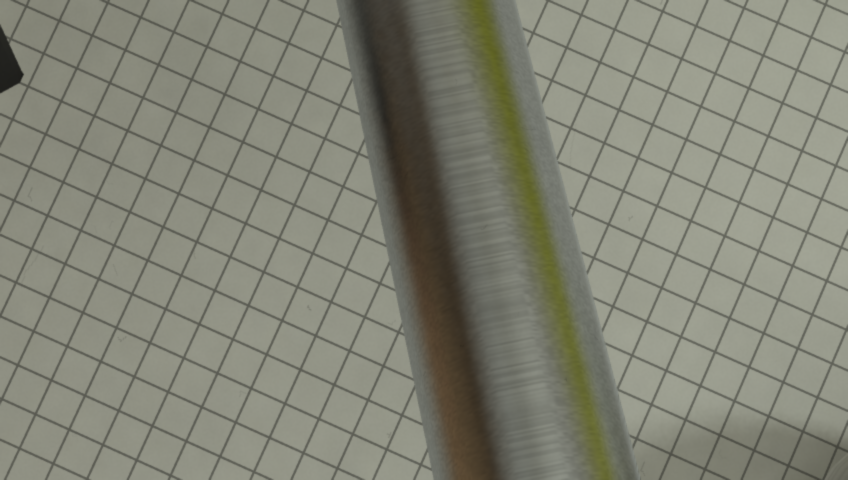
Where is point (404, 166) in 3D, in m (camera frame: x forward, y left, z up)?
(0.459, 0.004, 0.016)

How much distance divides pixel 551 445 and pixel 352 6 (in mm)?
125

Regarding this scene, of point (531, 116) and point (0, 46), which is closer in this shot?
point (531, 116)

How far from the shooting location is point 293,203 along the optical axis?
647 mm

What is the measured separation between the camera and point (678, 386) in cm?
64.1

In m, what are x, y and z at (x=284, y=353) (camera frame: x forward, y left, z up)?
(0.642, 0.041, -0.034)

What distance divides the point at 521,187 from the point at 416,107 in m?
0.031

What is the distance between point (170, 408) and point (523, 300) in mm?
230

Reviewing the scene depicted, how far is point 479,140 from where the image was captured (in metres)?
0.455

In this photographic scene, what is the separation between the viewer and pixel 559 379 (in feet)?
1.394

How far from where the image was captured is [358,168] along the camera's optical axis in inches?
25.52

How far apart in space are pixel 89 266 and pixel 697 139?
0.185m

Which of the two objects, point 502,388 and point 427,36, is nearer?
point 502,388

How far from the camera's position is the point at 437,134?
0.457 m

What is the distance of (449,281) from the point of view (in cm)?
44.0

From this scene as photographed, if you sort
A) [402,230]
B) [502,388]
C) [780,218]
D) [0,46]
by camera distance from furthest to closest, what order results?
1. [780,218]
2. [0,46]
3. [402,230]
4. [502,388]

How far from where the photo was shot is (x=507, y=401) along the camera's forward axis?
42.2 cm

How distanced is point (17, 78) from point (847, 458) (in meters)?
0.248

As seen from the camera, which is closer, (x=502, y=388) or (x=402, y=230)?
(x=502, y=388)

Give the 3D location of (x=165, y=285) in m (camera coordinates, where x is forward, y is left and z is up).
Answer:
(0.644, 0.077, -0.014)

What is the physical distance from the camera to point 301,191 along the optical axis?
2.124ft

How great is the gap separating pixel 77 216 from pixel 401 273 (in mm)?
218

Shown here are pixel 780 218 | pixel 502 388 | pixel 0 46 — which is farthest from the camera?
pixel 780 218
